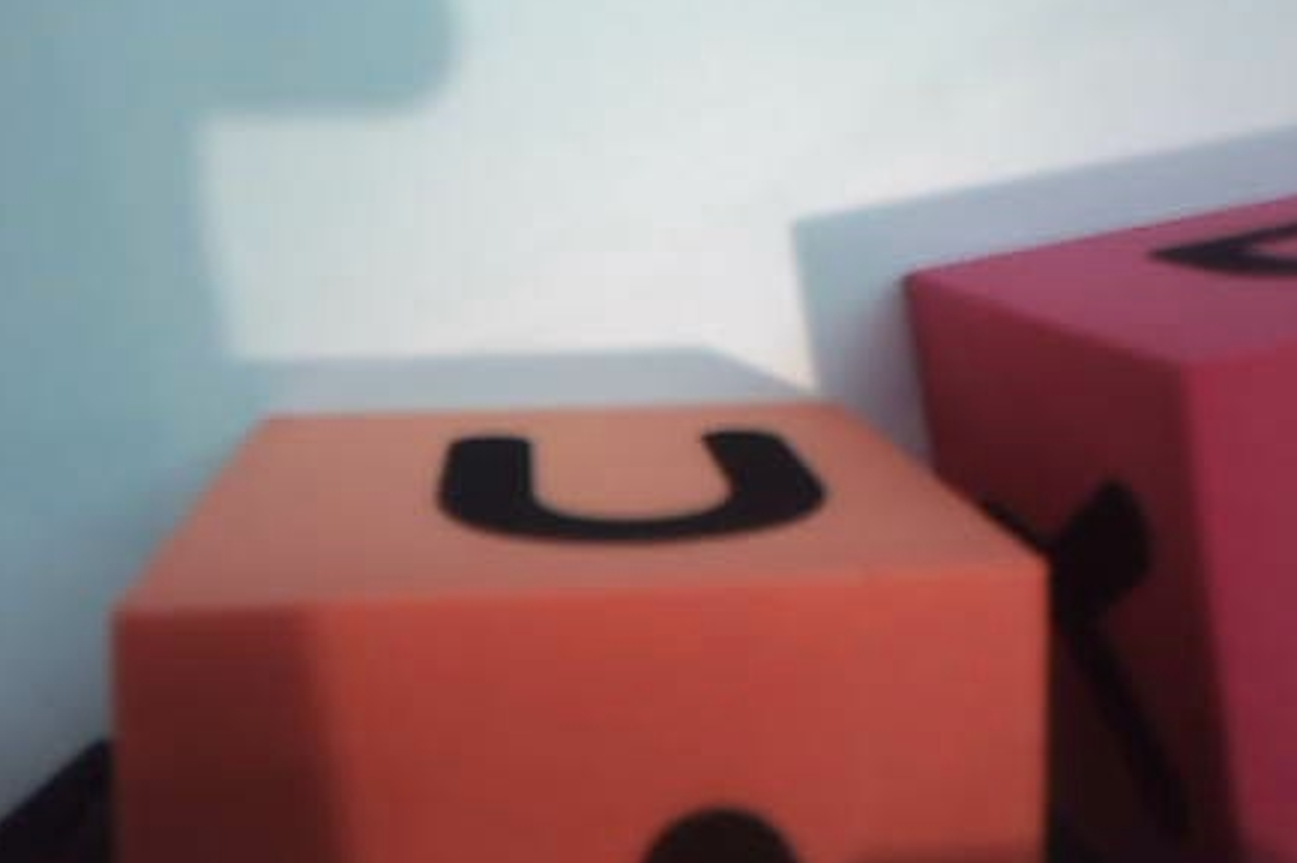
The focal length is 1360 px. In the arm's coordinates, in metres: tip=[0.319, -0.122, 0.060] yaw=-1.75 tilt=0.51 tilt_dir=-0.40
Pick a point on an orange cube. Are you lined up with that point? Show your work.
Orange cube: at (516, 687)
Going straight down, the gripper lands at: (545, 800)
Offset right in the picture ≈ -0.002 m
Offset up in the picture ≈ 0.014 m
Picture right, in the arm's axes = (cos(yaw), sin(yaw)) = (cos(-1.75), sin(-1.75)) = (-0.178, -0.984)
Picture up, in the arm's axes = (-sin(yaw), cos(yaw)) = (0.984, -0.178)
Move = offset right × picture right + offset up × picture up = -0.002 × (-0.178, -0.984) + 0.014 × (0.984, -0.178) = (0.014, -0.001) m
Target = tip + move = (0.319, -0.122) + (0.014, -0.001) = (0.333, -0.123) m
Distance to move = √(0.014² + (-0.001)²) = 0.014 m
Lined up (within 0.02 m)? 0.014 < 0.02, so yes
